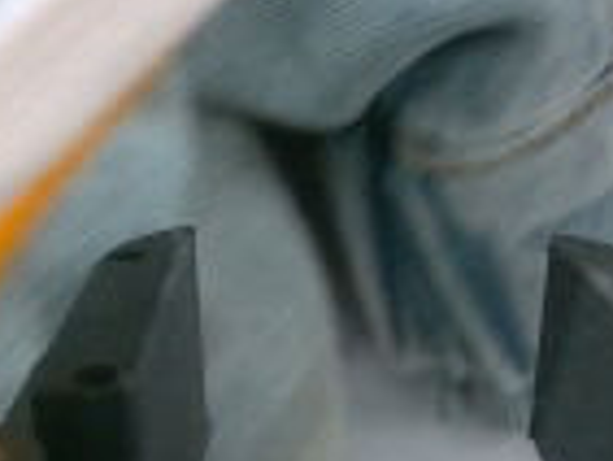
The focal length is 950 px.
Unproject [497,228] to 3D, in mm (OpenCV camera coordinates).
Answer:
(28, 0, 141)

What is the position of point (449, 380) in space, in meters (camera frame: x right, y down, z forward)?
(0.026, 0.027, 0.167)

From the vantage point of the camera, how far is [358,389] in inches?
6.65

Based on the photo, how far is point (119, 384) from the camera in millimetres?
76

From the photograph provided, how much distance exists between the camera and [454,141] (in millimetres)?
132

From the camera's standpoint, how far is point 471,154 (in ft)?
0.435

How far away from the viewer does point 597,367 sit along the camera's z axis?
9.1 cm

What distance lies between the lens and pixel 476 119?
0.427ft

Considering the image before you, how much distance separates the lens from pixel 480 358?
0.503 feet

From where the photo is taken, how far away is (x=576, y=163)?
0.455ft

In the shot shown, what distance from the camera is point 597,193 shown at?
14.4 cm

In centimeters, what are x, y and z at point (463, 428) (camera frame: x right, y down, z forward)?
(2.8, 3.5, 16.6)
